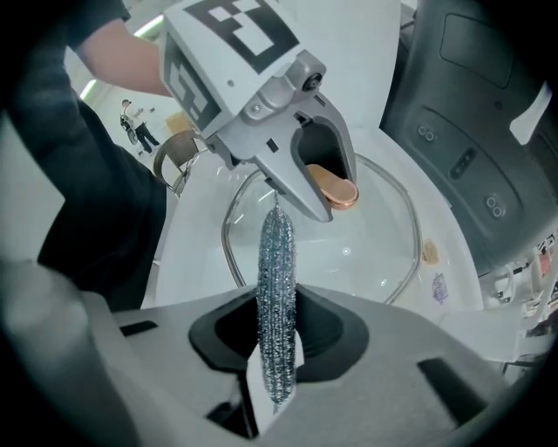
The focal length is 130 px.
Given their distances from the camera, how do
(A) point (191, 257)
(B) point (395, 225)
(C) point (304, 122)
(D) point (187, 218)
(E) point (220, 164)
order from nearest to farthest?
(C) point (304, 122) → (B) point (395, 225) → (A) point (191, 257) → (D) point (187, 218) → (E) point (220, 164)

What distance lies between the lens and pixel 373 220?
0.175 meters

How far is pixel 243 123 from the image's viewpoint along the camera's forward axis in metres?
0.073

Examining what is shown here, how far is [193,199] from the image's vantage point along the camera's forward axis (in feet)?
0.797

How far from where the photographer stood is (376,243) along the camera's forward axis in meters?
0.159

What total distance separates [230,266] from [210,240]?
6.0 centimetres

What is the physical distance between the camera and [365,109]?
255 millimetres

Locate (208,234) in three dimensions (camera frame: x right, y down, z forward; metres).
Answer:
(-0.124, 0.027, 0.202)

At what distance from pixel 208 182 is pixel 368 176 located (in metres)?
0.325

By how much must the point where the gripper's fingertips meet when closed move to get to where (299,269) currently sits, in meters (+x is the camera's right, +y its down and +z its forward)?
(0.030, 0.014, 0.059)

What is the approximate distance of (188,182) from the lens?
0.270 m

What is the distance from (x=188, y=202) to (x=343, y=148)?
289mm

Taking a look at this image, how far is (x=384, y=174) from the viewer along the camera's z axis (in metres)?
0.202

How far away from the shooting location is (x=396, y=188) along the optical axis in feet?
0.616

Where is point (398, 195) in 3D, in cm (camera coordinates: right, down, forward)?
(20.1, -3.8, 18.1)

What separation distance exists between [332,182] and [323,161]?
0.101ft

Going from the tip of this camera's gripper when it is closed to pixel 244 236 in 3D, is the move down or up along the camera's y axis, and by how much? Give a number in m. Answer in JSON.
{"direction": "up", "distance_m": 0.025}

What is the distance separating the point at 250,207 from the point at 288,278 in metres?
0.170

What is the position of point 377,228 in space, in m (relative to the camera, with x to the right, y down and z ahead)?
(0.141, 0.015, 0.168)

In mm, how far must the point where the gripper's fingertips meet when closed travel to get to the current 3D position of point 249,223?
122

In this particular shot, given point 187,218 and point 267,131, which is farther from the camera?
point 187,218

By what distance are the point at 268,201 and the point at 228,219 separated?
0.250 feet

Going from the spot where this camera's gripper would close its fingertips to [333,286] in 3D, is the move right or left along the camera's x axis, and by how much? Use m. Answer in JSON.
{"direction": "right", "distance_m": 0.070}

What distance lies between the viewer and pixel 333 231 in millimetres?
181

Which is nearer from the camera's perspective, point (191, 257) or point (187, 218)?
point (191, 257)

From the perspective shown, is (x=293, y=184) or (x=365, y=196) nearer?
(x=293, y=184)

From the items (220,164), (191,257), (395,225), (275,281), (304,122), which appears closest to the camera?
(275,281)
